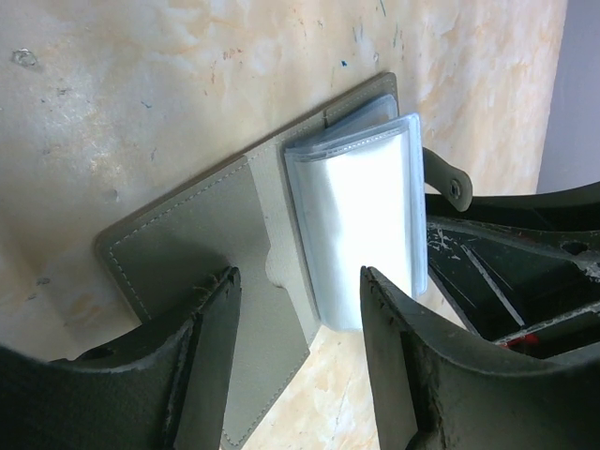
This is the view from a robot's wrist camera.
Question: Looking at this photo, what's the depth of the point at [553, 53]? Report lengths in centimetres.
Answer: 43.7

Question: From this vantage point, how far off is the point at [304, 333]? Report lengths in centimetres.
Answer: 20.4

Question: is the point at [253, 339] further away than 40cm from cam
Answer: no

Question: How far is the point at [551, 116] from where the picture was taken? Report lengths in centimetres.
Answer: 54.5

